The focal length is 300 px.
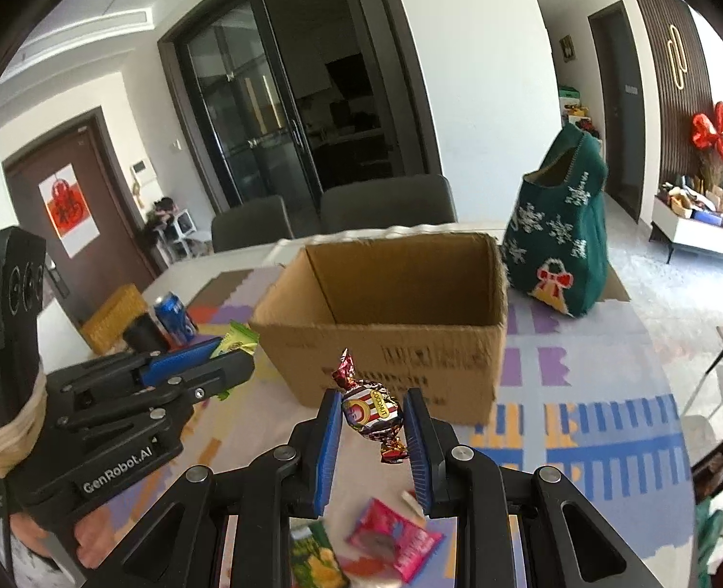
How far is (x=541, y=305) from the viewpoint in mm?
387

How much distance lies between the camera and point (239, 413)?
1.224 feet

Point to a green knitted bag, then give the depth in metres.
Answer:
(556, 246), 0.318 metres

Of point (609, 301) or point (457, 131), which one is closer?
point (609, 301)

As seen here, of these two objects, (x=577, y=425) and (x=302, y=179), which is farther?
(x=302, y=179)

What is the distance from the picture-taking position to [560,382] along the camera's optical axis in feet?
0.92

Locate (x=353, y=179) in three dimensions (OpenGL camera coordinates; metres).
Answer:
(-0.107, 1.406, -3.458)

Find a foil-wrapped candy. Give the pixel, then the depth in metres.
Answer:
[371, 412], 0.110 metres

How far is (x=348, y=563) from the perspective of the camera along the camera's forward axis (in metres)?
0.19

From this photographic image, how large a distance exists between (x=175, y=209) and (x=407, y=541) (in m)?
2.42

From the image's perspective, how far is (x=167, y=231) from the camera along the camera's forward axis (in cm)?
191.1

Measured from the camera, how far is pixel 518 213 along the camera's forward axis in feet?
1.12

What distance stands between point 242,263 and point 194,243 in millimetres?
1467

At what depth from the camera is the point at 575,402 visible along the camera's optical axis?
253 mm

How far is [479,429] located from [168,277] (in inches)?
46.23

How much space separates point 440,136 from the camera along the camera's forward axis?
1.20 metres

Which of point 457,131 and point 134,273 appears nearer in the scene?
point 457,131

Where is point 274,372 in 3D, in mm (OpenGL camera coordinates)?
(-132, -117, -423)

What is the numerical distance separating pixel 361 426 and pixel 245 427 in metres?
0.32
